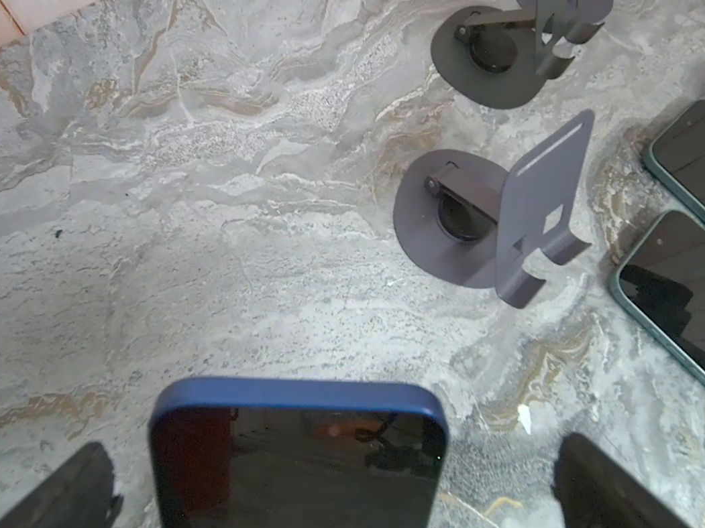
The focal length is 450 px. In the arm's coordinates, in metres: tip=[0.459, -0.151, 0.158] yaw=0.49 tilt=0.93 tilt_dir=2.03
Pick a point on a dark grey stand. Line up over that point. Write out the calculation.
Dark grey stand: pixel (441, 224)
Where the gripper would land: (333, 456)
Gap right in the image: about 0.068 m
Gap up in the image: about 0.109 m
Image right, in the arm's axes = (cos(yaw), sin(yaw)) = (cos(0.49), sin(0.49)) = (0.882, 0.471)
Image up, in the arm's axes = (-sin(yaw), cos(yaw)) = (-0.471, 0.882)
Move = gap right * image right + gap up * image up = 0.068 * (0.882, 0.471) + 0.109 * (-0.471, 0.882) = (0.009, 0.128) m
Target = tip + move = (0.459, -0.151) + (0.009, 0.128) = (0.468, -0.023) m
Distance to move = sqrt(0.009^2 + 0.128^2) = 0.128 m
Lined up to begin with (within 0.02 m)? 0.128 >= 0.02, so no
